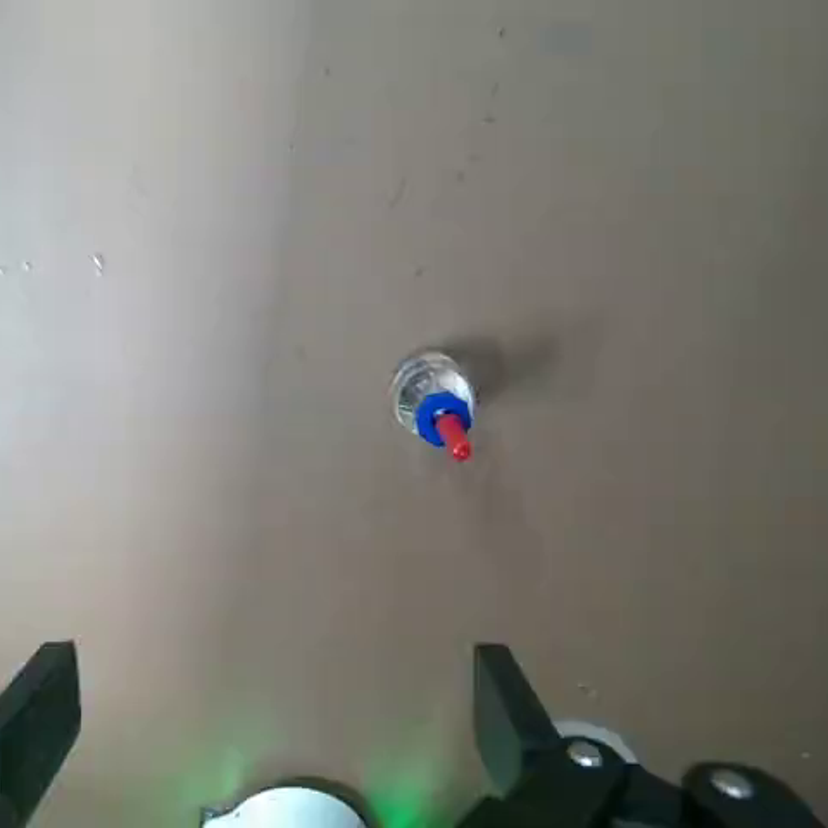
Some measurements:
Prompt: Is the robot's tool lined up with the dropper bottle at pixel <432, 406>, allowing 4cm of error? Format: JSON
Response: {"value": false}

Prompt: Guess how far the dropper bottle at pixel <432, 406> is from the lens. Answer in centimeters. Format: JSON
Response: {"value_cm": 43.1}

